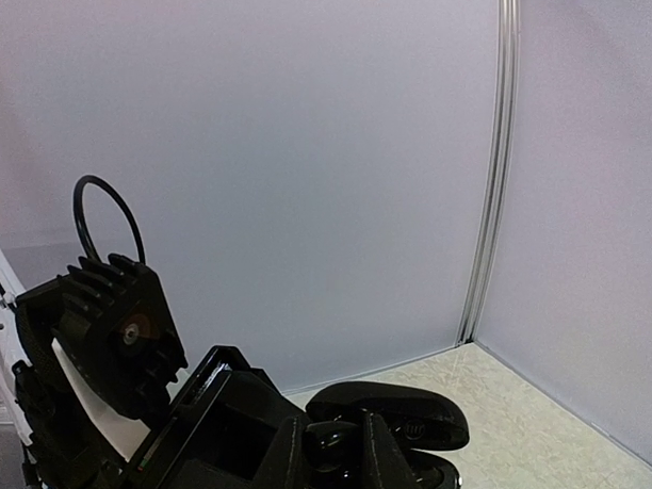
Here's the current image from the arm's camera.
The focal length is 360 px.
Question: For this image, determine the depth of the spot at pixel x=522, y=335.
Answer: Around 656 millimetres

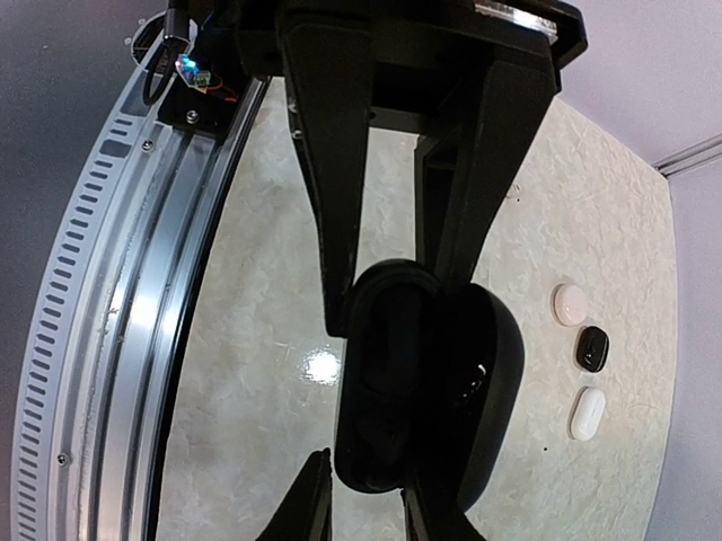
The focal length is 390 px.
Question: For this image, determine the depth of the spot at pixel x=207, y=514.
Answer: Around 252 millimetres

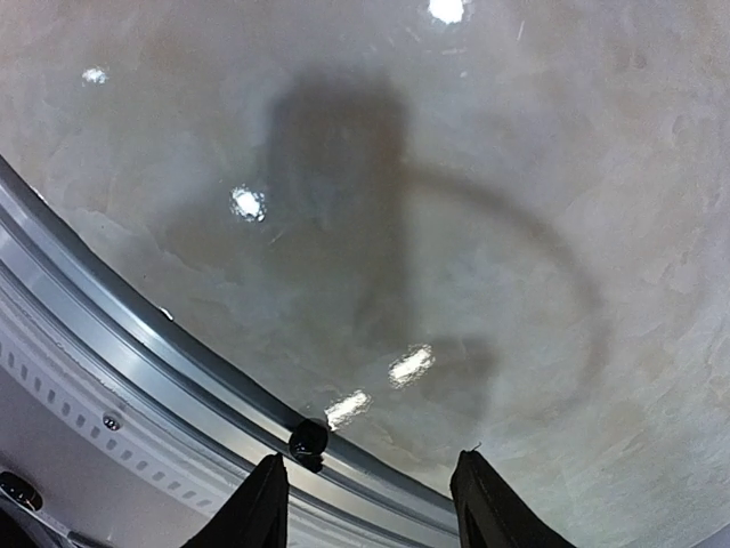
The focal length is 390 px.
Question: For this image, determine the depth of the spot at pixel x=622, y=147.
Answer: Around 91 millimetres

